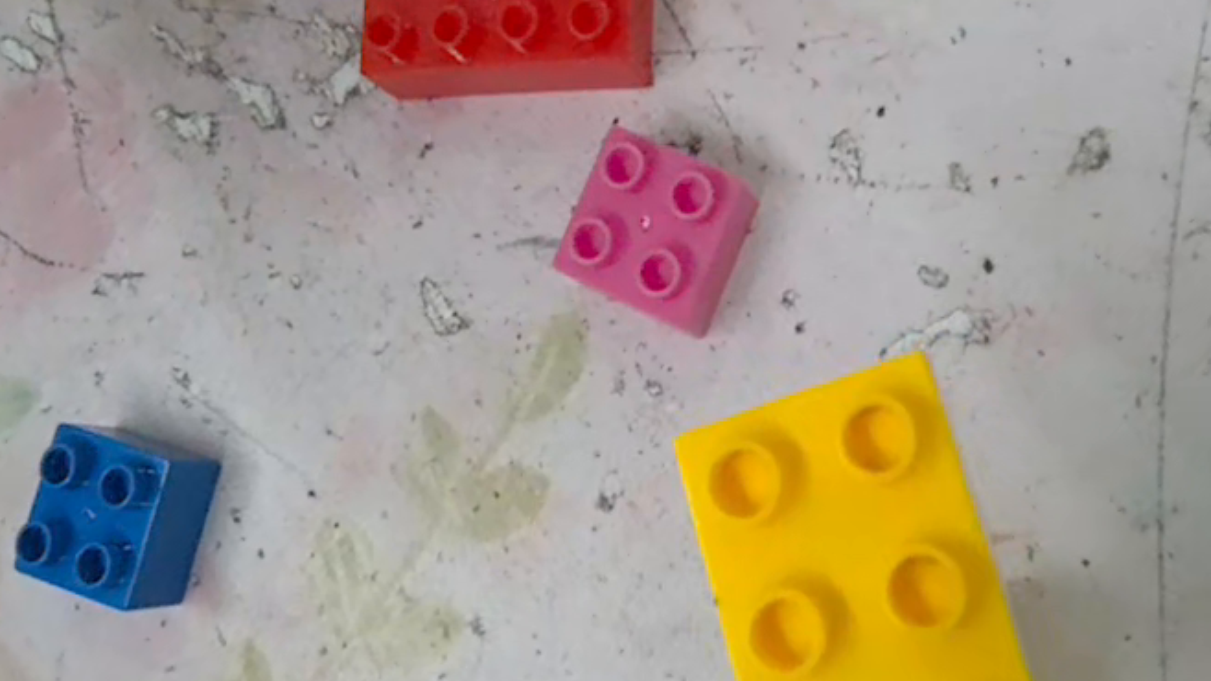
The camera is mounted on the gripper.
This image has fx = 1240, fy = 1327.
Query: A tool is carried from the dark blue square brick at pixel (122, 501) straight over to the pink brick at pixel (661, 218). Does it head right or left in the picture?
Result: right
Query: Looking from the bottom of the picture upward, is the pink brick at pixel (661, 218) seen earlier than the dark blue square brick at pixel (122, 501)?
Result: no
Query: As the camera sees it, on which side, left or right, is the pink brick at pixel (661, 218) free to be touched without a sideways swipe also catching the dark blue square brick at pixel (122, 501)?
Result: right
